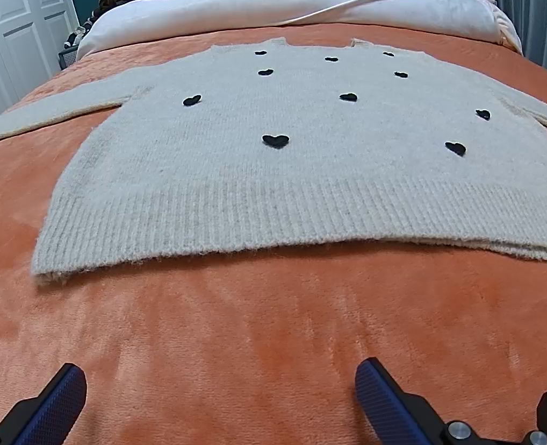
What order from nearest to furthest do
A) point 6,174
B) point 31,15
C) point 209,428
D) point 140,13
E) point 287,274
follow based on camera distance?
point 209,428 < point 287,274 < point 6,174 < point 140,13 < point 31,15

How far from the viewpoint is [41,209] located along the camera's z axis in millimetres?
210

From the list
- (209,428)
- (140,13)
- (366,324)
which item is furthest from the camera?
(140,13)

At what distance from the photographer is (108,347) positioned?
0.125 metres

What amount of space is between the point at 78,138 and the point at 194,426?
0.329 metres

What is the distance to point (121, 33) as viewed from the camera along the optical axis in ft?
2.652

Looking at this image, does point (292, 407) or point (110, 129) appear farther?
point (110, 129)

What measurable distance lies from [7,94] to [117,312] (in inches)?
61.43

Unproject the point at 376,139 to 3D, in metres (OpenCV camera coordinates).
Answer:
(0.083, -0.067, 0.248)

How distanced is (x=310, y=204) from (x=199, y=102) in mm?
197

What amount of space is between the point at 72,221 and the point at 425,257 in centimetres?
20.5

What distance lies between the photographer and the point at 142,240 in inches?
6.46

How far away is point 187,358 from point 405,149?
8.25 inches

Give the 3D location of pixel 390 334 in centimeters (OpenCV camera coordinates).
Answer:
(5.2, 4.6, 13.1)

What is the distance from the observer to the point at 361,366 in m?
0.107

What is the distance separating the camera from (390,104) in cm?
31.0

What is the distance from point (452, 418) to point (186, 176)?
0.662ft

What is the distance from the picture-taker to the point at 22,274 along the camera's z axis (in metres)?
0.157

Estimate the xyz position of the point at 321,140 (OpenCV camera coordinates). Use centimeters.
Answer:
(3.7, -6.3, 24.7)

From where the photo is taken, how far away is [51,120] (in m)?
0.361

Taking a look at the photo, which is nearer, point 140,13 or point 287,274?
point 287,274

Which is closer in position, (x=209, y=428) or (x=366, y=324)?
(x=209, y=428)

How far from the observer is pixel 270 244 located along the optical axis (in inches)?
6.40
